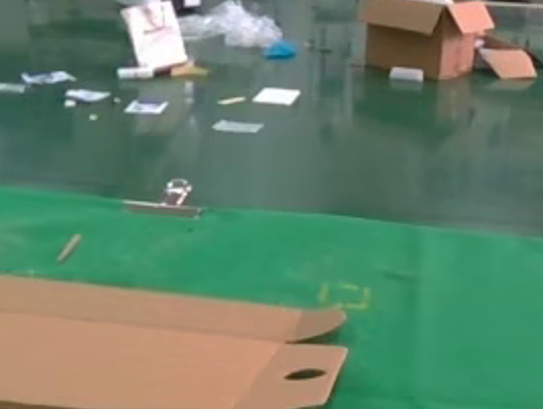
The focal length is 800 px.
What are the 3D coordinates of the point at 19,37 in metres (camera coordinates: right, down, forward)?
(-1.330, -0.889, 4.532)

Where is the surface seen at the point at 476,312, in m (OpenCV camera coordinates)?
(0.159, 0.083, 0.599)

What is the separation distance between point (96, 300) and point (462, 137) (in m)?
2.89

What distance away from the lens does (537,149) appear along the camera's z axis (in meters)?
3.17

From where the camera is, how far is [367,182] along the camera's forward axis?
288.7 cm

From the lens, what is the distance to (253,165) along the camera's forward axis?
3.03 meters

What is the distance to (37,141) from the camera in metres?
3.20

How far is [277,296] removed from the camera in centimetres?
63.3

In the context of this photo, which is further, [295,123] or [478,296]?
[295,123]

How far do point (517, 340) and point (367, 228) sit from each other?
0.22 meters

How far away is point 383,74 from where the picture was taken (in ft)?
13.47

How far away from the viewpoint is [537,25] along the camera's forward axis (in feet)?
16.97

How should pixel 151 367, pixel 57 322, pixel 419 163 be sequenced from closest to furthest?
pixel 151 367 → pixel 57 322 → pixel 419 163

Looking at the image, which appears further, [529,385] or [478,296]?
[478,296]

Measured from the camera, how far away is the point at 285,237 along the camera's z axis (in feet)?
2.38

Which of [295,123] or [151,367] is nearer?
[151,367]

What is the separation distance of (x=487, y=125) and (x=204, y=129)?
1.22 metres

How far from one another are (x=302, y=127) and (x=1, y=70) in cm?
154.0

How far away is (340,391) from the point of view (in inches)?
20.04

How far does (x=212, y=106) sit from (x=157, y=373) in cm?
321.4

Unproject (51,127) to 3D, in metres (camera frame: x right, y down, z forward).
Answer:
(-0.860, -0.304, 3.341)

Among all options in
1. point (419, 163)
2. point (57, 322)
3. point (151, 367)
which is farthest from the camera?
point (419, 163)

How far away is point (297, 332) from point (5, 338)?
0.620 ft
